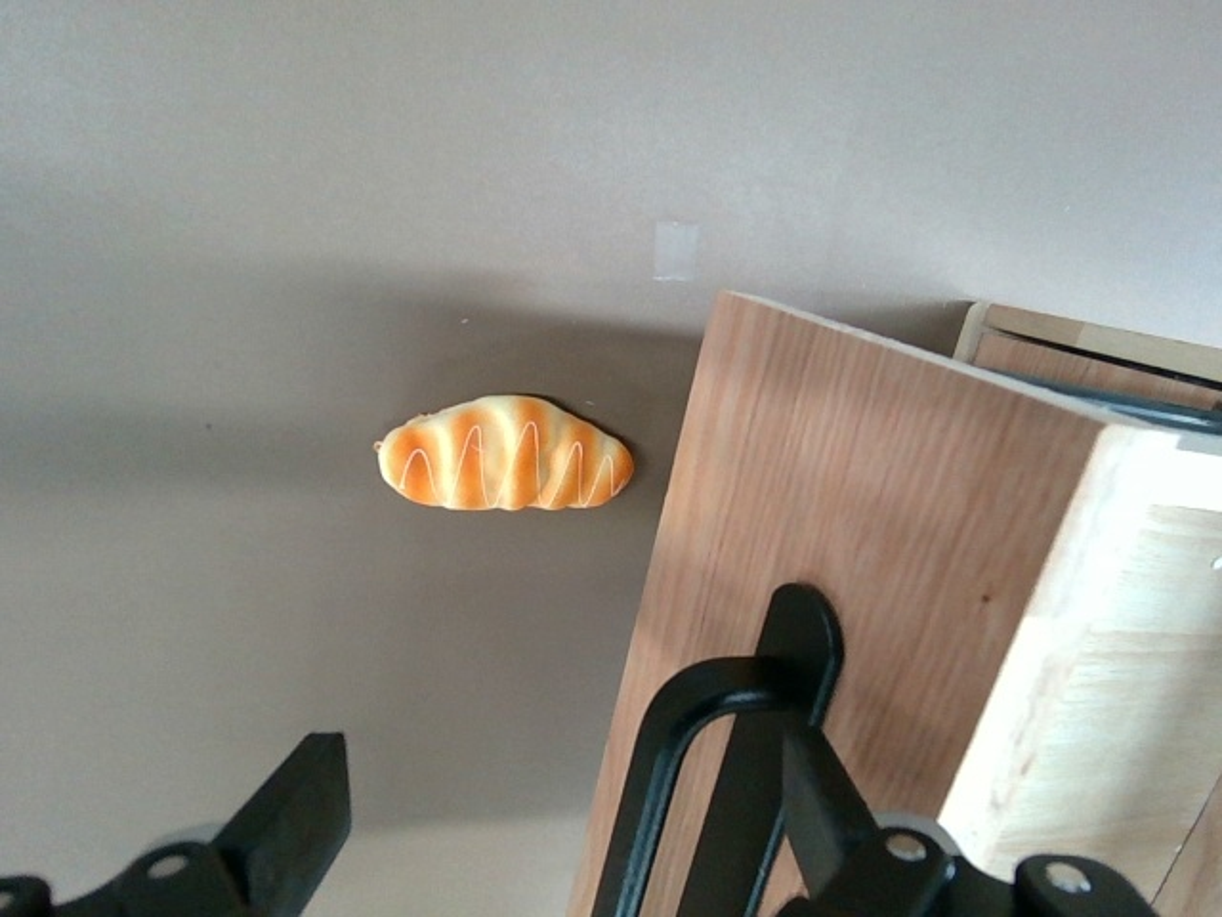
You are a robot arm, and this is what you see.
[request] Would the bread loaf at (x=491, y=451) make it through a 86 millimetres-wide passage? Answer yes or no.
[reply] yes
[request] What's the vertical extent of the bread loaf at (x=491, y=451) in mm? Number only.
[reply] 40
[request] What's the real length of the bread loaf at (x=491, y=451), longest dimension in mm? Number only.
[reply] 131
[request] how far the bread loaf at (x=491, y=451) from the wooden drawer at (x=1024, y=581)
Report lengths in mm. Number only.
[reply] 284
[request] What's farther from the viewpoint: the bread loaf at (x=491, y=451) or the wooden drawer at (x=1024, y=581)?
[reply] bread loaf
